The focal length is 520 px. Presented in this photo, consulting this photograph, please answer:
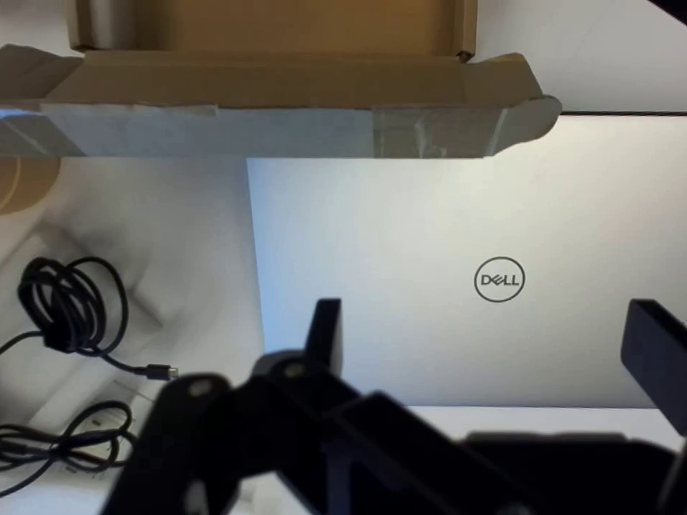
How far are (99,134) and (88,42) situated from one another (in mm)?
121

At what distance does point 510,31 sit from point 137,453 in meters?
0.369

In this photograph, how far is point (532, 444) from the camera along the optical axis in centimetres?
9.2

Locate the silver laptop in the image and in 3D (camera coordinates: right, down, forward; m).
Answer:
[516,229], at (0.117, -0.019, 0.349)

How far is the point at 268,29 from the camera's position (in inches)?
14.19

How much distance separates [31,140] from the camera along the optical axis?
26.2 centimetres

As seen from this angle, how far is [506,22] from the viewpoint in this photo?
1.196 feet

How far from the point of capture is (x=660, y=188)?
1.089 ft

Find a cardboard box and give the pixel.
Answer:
(264, 83)

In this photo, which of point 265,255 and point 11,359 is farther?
point 11,359

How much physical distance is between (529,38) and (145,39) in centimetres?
26.7

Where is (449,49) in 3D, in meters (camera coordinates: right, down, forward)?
(0.072, -0.141, 0.352)

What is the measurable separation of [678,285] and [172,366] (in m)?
0.387

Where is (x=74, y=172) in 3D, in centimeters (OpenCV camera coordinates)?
(-20.0, -6.4, 40.9)

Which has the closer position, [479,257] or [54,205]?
[479,257]

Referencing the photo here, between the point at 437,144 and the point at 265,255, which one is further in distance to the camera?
the point at 265,255

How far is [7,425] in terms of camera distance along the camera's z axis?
0.452 m

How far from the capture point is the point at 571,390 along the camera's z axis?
379mm

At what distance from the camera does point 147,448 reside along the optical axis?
9.3cm
